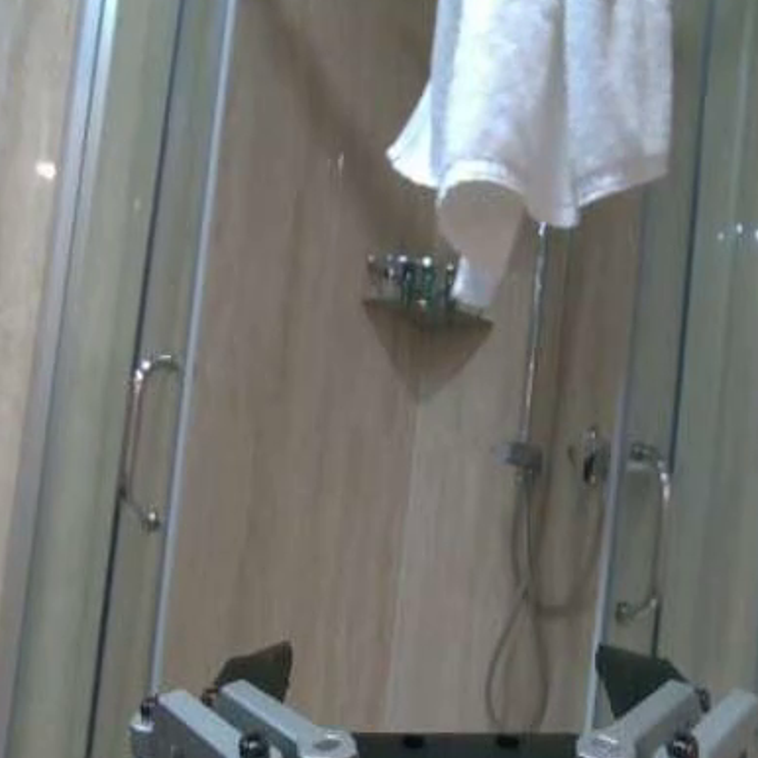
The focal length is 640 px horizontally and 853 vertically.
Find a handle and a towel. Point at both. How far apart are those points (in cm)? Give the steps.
Handle: pixel (152, 519), depth ≈ 73.9 cm
Towel: pixel (544, 112), depth ≈ 56.0 cm
Difference across the image ≈ 50.6 cm
Depth difference = 73.9 - 56.0 = 17.9 cm
Distance = √(difference across the image² + depth difference²) = √(50.6² + 17.9²) = 53.7 cm
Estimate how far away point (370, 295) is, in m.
1.495
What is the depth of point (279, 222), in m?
1.333
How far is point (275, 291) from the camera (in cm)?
133.5
